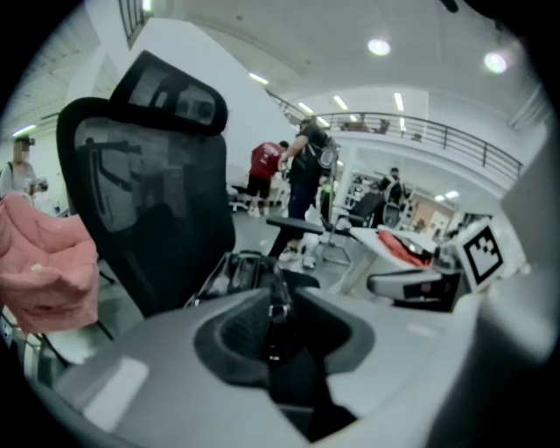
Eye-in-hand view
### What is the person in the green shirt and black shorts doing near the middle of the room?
The shirt is red, not green; they are standing.

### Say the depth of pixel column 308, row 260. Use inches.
about 56.4 inches

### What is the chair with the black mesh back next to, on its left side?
A pink padded seat

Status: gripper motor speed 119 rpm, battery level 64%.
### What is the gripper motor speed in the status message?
119 rpm

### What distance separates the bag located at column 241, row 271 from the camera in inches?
about 17.4 inches

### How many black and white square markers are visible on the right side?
One

